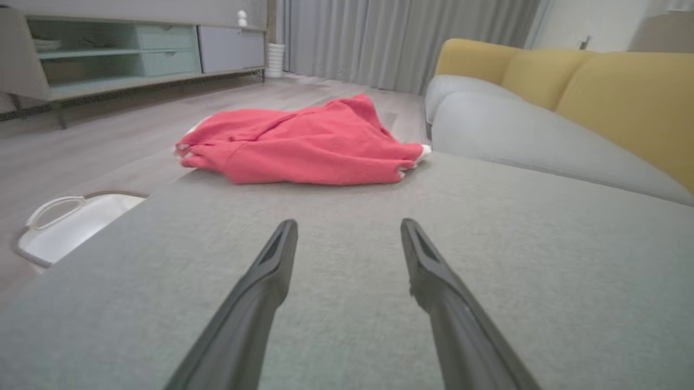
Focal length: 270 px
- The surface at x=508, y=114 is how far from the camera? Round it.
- It's about 38 inches away.
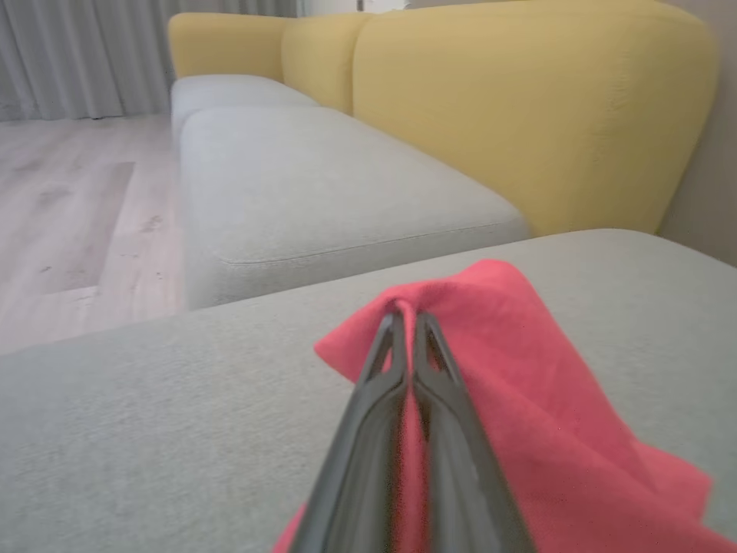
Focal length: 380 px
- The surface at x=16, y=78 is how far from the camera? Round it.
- It's about 109 inches away.
